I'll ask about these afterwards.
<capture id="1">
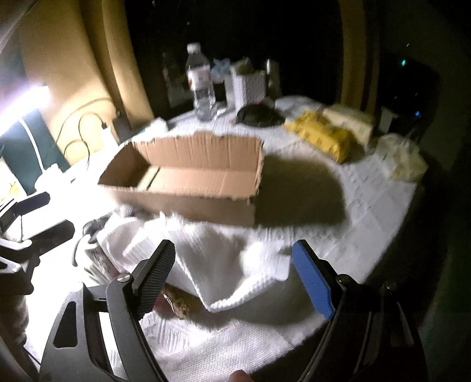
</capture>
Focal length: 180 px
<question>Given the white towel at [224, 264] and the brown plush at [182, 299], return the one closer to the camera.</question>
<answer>brown plush</answer>
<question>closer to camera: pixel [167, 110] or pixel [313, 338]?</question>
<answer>pixel [313, 338]</answer>
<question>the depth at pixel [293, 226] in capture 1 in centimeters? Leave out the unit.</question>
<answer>23.6</answer>
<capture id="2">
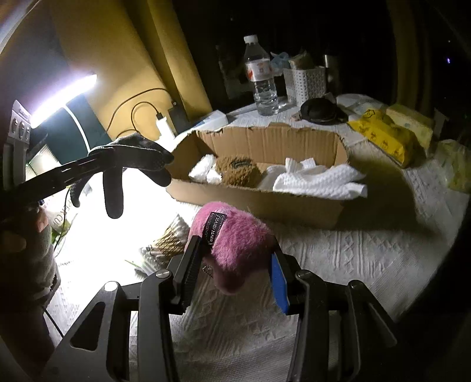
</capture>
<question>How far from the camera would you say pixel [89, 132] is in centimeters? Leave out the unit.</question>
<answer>36.3</answer>
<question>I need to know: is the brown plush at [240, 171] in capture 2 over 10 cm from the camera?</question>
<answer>yes</answer>
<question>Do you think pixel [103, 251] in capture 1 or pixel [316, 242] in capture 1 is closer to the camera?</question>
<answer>pixel [103, 251] in capture 1</answer>
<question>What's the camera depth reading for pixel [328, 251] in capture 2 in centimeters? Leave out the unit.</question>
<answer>18.4</answer>
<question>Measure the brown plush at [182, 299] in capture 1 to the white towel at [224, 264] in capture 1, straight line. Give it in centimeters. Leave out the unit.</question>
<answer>6.0</answer>
